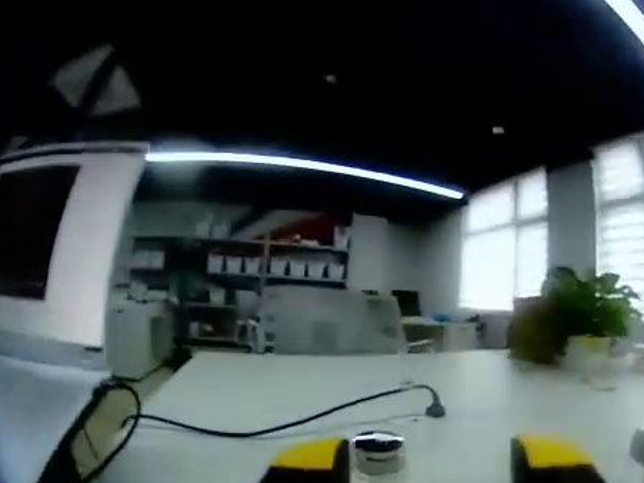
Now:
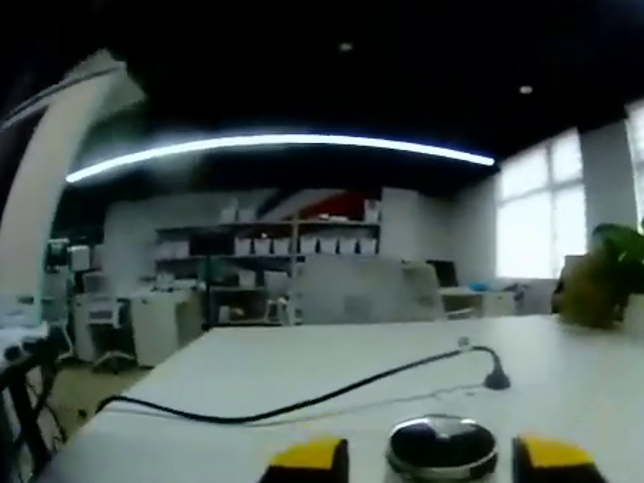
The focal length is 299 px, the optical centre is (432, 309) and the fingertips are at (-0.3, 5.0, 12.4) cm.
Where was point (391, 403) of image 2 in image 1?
[357, 425]
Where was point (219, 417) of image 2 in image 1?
[219, 432]
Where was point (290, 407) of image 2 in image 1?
[279, 427]
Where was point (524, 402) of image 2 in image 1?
[466, 427]
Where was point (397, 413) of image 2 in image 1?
[360, 431]
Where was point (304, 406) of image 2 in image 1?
[291, 426]
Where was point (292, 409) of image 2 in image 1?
[281, 428]
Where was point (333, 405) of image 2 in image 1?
[313, 425]
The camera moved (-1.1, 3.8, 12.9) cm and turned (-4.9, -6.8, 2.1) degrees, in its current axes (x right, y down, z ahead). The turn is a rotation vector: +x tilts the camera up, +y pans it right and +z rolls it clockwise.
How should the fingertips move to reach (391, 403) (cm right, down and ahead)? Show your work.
In image 1: (357, 425)
Lens distortion: small
With the camera's turn undone = (357, 425) rotated by (4.9, 6.8, -2.1) degrees = (399, 396)
Parallax in x = 399 - 391 = 8 px, too small to triangulate
Depth ~ 33.9 cm
Right of the camera ~ -4.8 cm
Down from the camera ~ 11.2 cm
From the fingertips = (right, down, depth) - fingertips = (-4.8, 11.2, 33.9) - (-0.3, 5.0, 12.4) = (-4.5, 6.2, 21.5) cm
Between the fingers? no
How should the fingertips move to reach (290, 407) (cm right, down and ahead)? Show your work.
In image 1: (279, 427)
Lens distortion: too large to triangulate
Depth ~ 26.7 cm
Right of the camera ~ -14.4 cm
Down from the camera ~ 10.0 cm
From the fingertips = (right, down, depth) - fingertips = (-14.4, 10.0, 26.7) - (-0.3, 5.0, 12.4) = (-14.1, 5.0, 14.3) cm
Between the fingers? no
